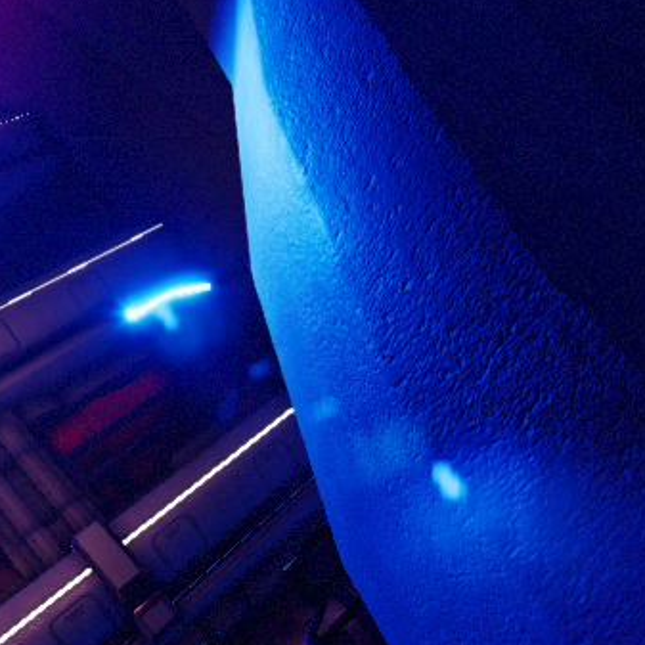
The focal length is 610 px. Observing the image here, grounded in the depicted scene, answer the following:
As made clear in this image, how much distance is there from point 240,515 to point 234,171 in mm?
5161

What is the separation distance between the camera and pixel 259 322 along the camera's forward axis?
1130cm

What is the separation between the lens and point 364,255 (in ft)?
5.44

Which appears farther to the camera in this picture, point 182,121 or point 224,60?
point 182,121

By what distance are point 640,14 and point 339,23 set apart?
1.83m

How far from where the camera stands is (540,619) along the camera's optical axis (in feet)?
3.76

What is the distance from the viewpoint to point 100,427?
1020cm

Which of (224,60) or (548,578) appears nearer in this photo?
(548,578)

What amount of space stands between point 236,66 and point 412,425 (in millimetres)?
2881

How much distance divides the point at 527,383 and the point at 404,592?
29.7 inches

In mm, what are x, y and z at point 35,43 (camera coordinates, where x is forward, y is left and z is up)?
(11916, 5467, 5222)

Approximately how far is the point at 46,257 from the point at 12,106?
4070 mm

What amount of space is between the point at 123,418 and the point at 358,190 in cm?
948

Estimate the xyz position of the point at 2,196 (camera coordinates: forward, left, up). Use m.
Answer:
(12.95, 6.80, 2.63)

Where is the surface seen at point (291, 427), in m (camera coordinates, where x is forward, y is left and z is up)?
(9.24, 0.49, -1.64)

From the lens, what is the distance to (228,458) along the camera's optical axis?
8803 mm

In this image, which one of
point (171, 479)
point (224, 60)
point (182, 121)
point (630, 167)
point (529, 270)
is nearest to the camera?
point (529, 270)

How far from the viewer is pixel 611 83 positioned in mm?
2633

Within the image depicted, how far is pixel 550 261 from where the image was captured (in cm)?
133

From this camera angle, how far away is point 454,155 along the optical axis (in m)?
1.58

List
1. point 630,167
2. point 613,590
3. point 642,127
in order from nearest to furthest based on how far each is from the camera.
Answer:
point 613,590 < point 630,167 < point 642,127

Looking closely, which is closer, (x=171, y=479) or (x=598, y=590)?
(x=598, y=590)

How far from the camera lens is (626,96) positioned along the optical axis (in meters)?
2.57
